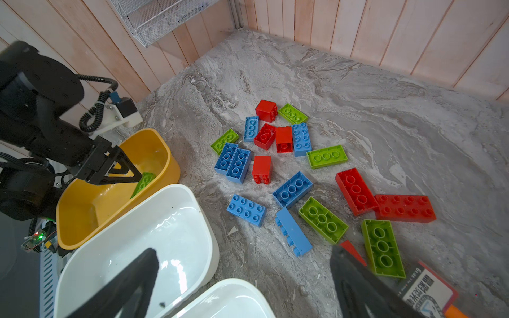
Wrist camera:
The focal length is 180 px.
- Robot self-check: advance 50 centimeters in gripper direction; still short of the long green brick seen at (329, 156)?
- no
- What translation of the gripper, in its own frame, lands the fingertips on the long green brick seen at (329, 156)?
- 16.5 centimeters to the right; 6.1 centimeters down; 23.0 centimeters forward
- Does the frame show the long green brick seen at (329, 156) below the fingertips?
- no
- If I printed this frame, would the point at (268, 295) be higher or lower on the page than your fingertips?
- lower
